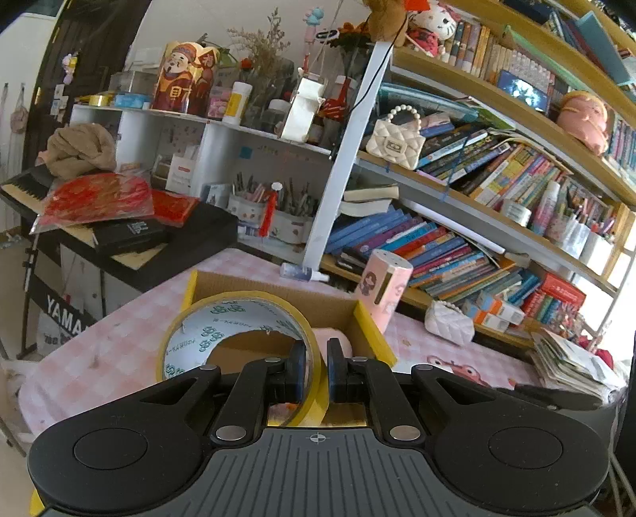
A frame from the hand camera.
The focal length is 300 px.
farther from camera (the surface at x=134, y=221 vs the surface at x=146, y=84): the surface at x=146, y=84
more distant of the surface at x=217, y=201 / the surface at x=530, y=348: the surface at x=217, y=201
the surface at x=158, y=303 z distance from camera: 44 cm
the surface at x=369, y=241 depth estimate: 77 cm
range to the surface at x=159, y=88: 66 cm
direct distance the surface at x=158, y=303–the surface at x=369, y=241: 53 cm
